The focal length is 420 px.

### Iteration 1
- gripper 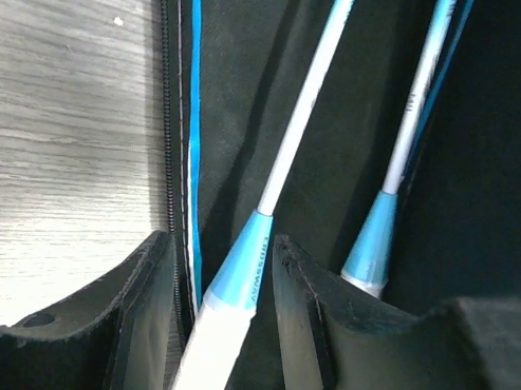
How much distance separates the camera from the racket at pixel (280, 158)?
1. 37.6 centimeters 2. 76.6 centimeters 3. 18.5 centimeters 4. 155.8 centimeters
3
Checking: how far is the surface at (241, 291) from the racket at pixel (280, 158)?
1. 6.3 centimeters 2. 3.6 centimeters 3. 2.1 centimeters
1
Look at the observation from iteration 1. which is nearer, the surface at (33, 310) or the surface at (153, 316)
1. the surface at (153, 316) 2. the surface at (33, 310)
1

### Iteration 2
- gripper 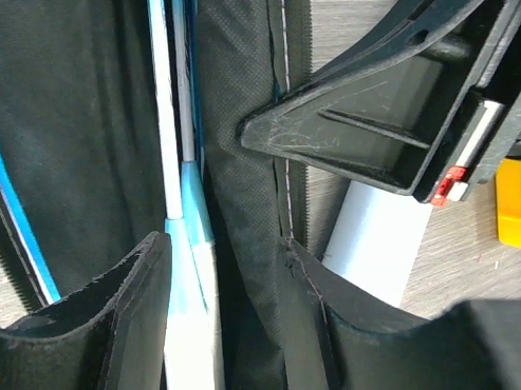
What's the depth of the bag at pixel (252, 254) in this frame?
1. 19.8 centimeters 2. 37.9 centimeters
1
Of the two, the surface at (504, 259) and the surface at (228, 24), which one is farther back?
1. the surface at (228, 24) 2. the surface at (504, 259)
2
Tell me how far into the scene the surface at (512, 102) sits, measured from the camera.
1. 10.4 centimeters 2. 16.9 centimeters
2

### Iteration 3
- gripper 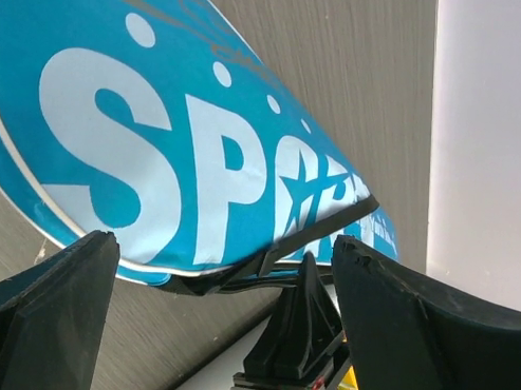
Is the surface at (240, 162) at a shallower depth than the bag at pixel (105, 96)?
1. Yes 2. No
2
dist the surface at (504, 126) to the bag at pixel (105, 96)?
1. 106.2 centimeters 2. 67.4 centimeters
2
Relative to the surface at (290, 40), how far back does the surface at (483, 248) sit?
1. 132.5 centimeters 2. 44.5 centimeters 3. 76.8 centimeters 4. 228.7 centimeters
2

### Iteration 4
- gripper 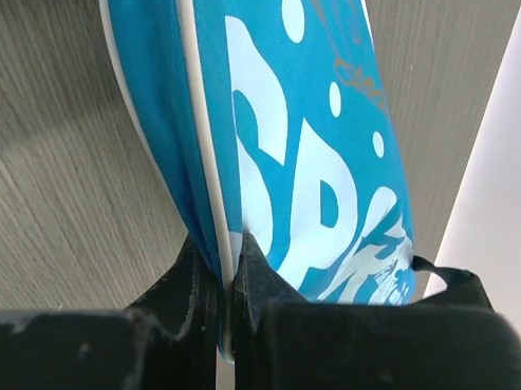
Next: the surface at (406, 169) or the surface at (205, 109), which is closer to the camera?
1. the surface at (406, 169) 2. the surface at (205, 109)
2
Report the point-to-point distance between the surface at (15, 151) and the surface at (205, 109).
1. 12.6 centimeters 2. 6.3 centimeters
1
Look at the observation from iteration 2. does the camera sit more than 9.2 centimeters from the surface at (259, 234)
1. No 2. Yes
2
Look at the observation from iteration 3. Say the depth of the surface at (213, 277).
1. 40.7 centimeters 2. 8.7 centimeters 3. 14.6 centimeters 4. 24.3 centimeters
4
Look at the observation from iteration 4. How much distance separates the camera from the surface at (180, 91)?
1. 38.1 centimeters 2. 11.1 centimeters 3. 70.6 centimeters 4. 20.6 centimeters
2
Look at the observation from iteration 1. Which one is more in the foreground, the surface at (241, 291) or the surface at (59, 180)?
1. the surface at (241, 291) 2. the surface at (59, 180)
2
